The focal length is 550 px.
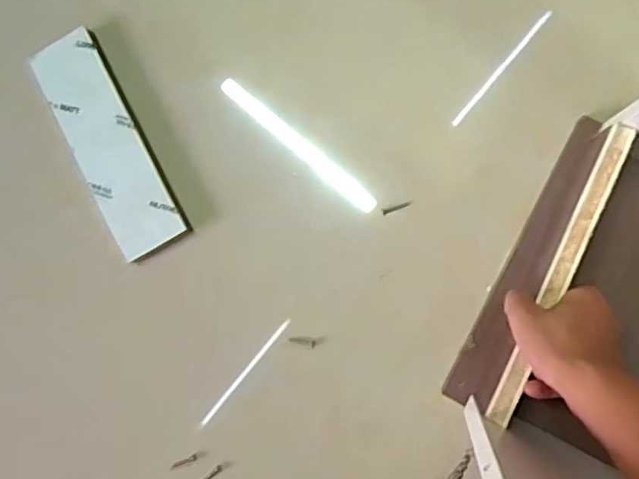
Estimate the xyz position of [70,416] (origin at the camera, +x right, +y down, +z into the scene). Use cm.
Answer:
(-32.5, 23.0, 76.3)

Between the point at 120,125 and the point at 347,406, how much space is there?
374 mm

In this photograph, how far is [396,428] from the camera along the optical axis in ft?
1.837

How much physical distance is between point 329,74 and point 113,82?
23.1 centimetres

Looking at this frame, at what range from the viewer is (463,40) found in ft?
1.876

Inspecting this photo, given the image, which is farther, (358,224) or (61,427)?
(61,427)

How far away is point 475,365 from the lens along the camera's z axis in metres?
0.524

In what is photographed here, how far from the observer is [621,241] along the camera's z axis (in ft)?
1.620

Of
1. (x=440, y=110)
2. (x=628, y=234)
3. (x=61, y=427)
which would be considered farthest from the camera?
(x=61, y=427)

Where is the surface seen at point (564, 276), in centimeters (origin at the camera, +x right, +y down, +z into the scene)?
(20.1, 2.9, 44.4)

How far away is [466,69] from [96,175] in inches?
16.00

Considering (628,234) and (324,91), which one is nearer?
(628,234)

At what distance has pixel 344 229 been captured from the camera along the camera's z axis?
57.6 cm

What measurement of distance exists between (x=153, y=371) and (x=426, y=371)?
0.512 meters

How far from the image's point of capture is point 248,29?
59.2 cm

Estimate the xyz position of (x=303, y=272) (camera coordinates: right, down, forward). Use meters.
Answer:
(-0.014, 0.032, 0.576)

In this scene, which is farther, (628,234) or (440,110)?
(440,110)

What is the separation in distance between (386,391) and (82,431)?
1.494 ft

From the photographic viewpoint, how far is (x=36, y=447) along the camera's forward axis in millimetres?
715

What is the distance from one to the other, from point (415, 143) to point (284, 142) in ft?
0.447

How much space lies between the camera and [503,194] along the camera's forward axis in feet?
1.812

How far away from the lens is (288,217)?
0.579 metres

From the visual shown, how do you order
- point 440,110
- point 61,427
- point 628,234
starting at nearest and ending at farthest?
point 628,234
point 440,110
point 61,427
